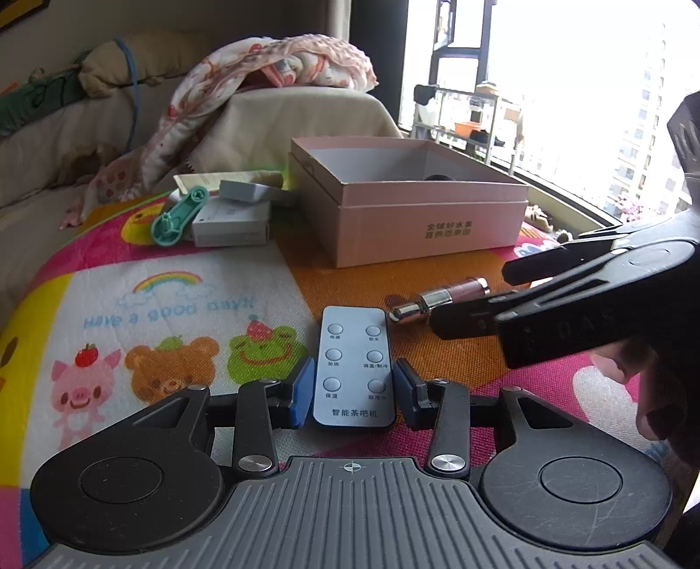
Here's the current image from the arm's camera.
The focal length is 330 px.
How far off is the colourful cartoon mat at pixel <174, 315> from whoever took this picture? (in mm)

192

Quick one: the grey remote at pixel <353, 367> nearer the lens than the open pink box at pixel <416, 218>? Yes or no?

yes

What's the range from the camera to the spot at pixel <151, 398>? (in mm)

139

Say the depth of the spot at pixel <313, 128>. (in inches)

18.5

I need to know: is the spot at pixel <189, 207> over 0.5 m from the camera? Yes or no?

no

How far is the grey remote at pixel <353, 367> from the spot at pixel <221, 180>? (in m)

0.239

